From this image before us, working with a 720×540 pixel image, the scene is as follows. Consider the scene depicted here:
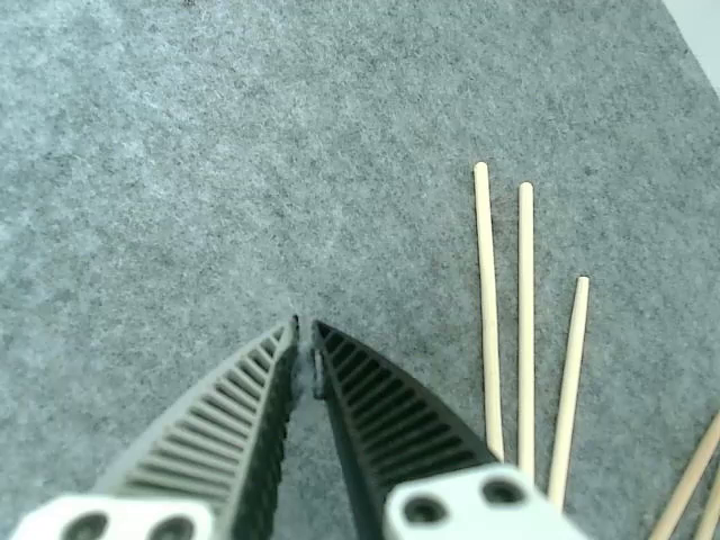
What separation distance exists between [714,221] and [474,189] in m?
0.150

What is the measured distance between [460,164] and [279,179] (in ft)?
0.259

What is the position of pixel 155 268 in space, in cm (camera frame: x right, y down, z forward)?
(-6.3, -0.1, 15.7)

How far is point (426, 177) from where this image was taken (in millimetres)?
205

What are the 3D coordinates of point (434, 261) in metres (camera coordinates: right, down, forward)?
(0.029, -0.004, 0.198)

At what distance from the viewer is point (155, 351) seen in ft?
0.500

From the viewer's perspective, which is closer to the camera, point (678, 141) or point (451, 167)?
point (451, 167)

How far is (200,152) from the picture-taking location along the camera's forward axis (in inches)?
6.75

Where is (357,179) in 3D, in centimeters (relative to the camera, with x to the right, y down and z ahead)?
(-0.1, -3.5, 19.3)

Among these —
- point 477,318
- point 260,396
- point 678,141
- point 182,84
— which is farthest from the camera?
point 678,141

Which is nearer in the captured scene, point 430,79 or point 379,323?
point 379,323

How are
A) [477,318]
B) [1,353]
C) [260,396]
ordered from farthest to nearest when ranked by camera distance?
[477,318]
[1,353]
[260,396]

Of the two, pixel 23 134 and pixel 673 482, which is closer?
pixel 23 134

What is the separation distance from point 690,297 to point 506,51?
0.149 metres

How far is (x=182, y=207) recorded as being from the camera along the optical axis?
0.165m

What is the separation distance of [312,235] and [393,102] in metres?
0.069

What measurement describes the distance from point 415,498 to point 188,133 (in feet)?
0.465

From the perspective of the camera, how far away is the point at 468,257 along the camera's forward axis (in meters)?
0.205

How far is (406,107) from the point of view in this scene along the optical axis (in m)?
0.209

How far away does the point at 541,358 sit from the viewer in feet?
0.682

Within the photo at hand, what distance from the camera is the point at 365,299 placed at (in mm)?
183

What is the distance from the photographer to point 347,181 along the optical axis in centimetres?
19.1

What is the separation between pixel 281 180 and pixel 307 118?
0.028 metres
